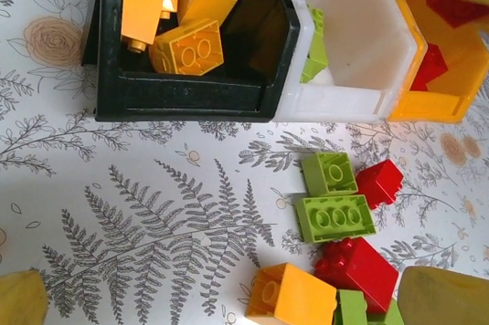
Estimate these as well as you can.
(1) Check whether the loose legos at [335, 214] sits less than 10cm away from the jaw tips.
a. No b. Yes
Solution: a.
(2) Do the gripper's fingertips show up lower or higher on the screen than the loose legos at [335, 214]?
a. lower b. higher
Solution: a.
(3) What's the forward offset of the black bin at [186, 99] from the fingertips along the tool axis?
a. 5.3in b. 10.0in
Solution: a.
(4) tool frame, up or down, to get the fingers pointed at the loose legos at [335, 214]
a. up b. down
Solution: b.
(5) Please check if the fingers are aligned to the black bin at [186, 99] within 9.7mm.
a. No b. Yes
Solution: a.
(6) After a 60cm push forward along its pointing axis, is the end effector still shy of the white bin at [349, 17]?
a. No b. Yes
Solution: a.
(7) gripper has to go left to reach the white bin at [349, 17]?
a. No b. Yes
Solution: a.
